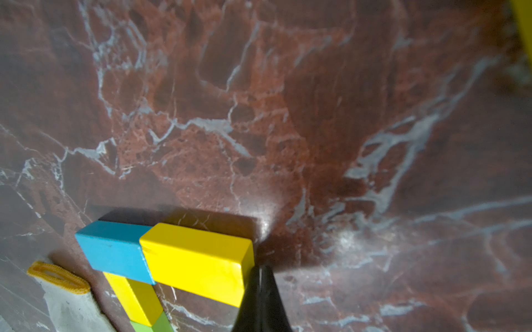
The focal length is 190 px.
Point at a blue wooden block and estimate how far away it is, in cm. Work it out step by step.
Location: (115, 250)
Opposite edges: (114, 274), (119, 223)
Apparent size = √((119 − 114)² + (274 − 223)²) = 51 px
Real size ≈ 3.3 cm
Distance from the camera = focal length × real size / apparent size = 190 × 3.3 / 51 = 12.3 cm
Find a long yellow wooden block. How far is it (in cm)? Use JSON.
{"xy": [196, 261], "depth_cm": 9.1}
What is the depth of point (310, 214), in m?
0.080
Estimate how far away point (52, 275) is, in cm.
18.1
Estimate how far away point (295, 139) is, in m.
0.070
